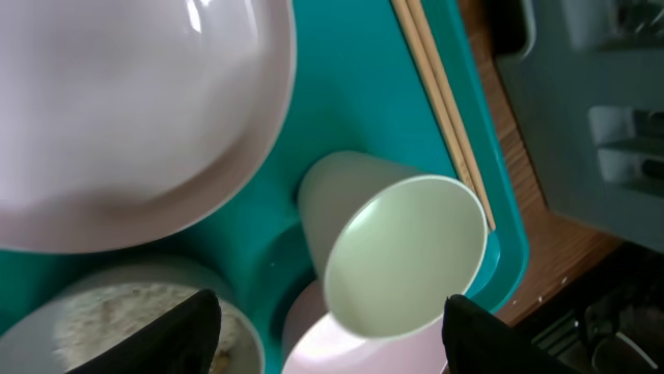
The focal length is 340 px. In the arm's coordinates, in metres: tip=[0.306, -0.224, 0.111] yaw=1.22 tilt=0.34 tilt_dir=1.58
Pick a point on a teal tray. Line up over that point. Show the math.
Teal tray: at (360, 110)
Where the gripper would land: (269, 182)
Offset right in the image ~ 0.056 m
Offset up in the image ~ 0.040 m
Image right, in the arm's axes = (cos(yaw), sin(yaw)) = (cos(1.22), sin(1.22)) = (0.344, 0.939)
Image up, in the arm's axes = (-sin(yaw), cos(yaw)) = (-0.939, 0.344)
Move = offset right * image right + offset up * image up = 0.056 * (0.344, 0.939) + 0.040 * (-0.939, 0.344) = (-0.018, 0.066) m
New position = tip + move = (0.306, -0.224) + (-0.018, 0.066) = (0.288, -0.158) m
Length of the move = sqrt((-0.018)**2 + 0.066**2) = 0.068 m
Lined up before moving (within 0.02 m)? 0.068 >= 0.02, so no
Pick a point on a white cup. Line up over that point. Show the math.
White cup: at (395, 219)
Where the gripper would land: (269, 182)
Offset right in the image ~ 0.066 m
Offset up in the image ~ -0.017 m
Image right, in the arm's axes = (cos(yaw), sin(yaw)) = (cos(1.22), sin(1.22)) = (0.344, 0.939)
Image up, in the arm's axes = (-sin(yaw), cos(yaw)) = (-0.939, 0.344)
Move = offset right * image right + offset up * image up = 0.066 * (0.344, 0.939) + (-0.017) * (-0.939, 0.344) = (0.039, 0.056) m
New position = tip + move = (0.306, -0.224) + (0.039, 0.056) = (0.345, -0.168) m
Length of the move = sqrt(0.039**2 + 0.056**2) = 0.068 m
Lined up before moving (within 0.02 m)? 0.068 >= 0.02, so no
